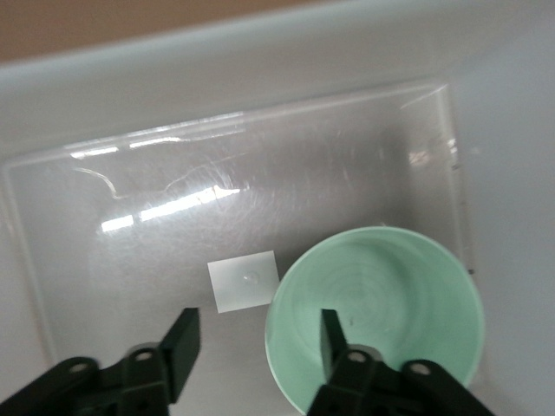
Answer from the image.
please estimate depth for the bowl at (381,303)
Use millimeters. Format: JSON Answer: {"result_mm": 232}
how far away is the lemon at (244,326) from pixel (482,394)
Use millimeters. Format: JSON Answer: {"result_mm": null}
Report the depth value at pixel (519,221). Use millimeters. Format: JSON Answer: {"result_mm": 181}
